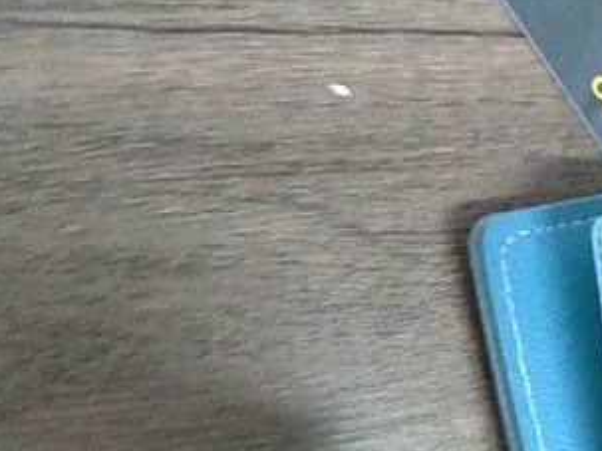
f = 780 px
The actual distance between pixel (324, 96) and pixel (108, 277) is close to 0.04 m.
The distance from the camera to pixel (440, 169) is 0.12 m.
The camera's distance to pixel (197, 177) comes out to 0.11 m.
Straight-line distance, pixel (128, 56) to pixel (440, 169): 0.05 m.
The camera's distance to pixel (324, 96) comes out to 0.12 m.
Looking through the camera, pixel (553, 356) is about 0.12 m away.
